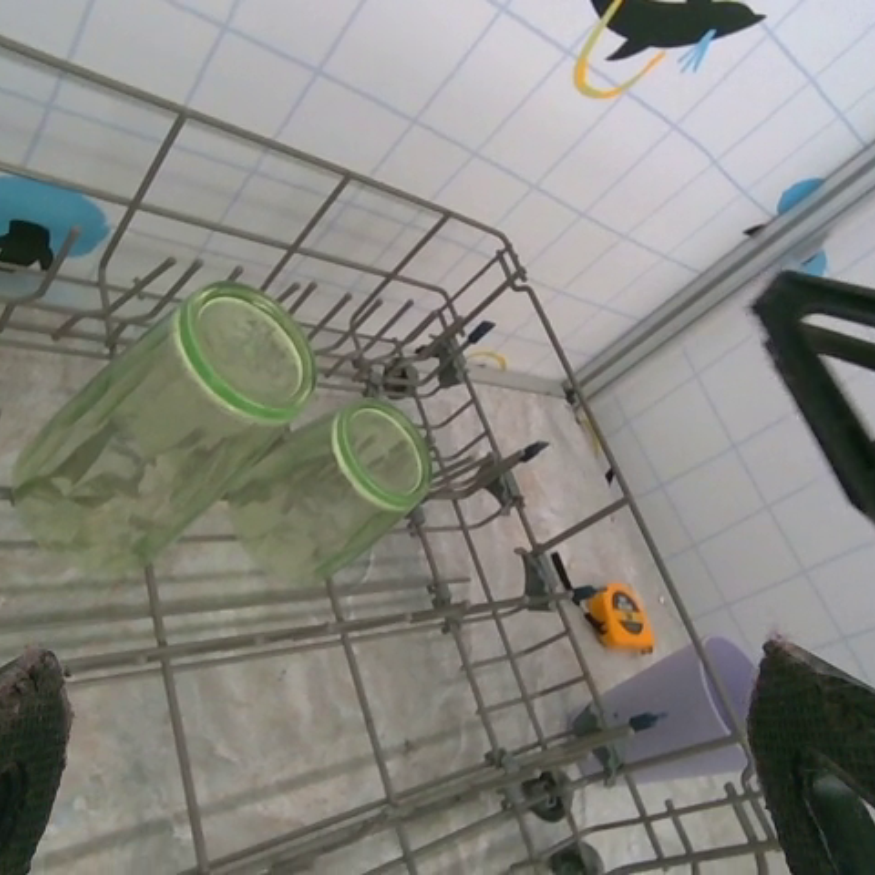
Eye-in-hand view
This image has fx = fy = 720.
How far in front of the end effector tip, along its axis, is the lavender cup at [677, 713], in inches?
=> 9.7
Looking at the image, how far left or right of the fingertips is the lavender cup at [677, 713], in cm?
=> right by 17.0
